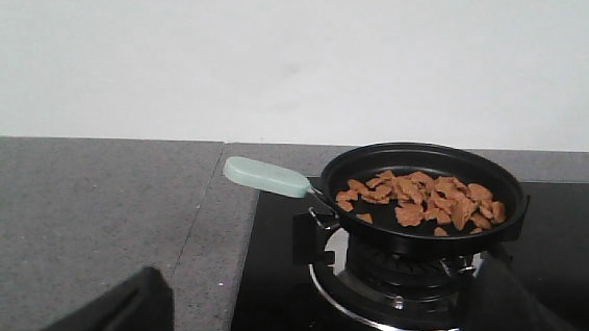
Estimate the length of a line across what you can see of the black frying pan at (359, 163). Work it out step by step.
Physical span ≈ 22.0 cm
Edge pixels: (225, 168), (523, 218)
Span in the image = √((523 − 225)² + (218 − 168)²) = 302 px
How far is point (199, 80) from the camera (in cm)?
65.2
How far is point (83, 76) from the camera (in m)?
0.645
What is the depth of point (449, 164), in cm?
48.7
